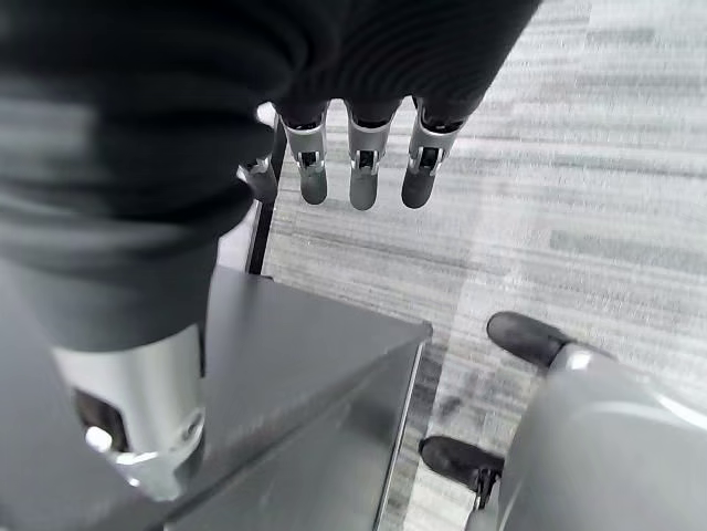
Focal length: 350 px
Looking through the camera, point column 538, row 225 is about 0.57 metres away.
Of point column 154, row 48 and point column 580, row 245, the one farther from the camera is point column 580, row 245.
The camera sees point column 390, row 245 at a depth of 0.69 metres.
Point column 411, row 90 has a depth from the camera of 0.09 metres.
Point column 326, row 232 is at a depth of 0.76 metres.
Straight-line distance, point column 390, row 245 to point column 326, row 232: 0.15 metres.
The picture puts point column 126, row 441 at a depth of 0.07 metres.
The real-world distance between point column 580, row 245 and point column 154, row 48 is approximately 0.65 metres.
